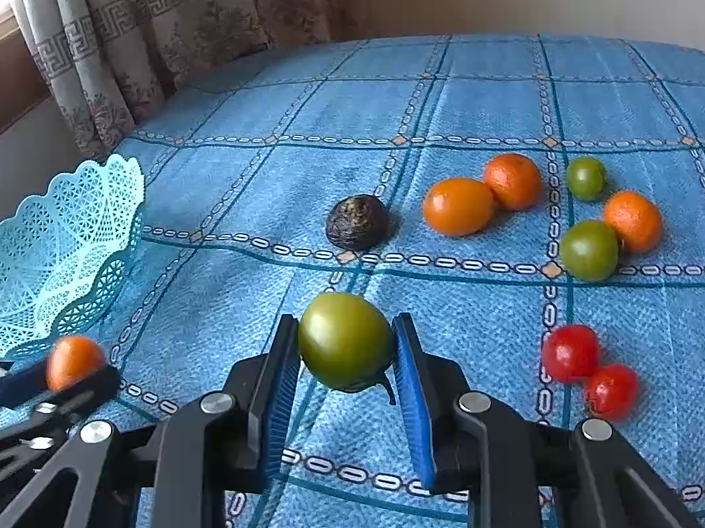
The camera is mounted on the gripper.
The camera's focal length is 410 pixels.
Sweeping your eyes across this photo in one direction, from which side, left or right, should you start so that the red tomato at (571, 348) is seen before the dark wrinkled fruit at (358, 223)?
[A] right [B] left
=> A
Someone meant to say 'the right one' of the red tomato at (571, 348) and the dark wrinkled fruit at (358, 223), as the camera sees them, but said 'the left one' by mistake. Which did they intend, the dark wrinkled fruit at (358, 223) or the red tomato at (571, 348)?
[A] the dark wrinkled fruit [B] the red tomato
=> B
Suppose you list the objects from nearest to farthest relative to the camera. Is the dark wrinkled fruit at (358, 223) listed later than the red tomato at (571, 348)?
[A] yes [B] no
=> A
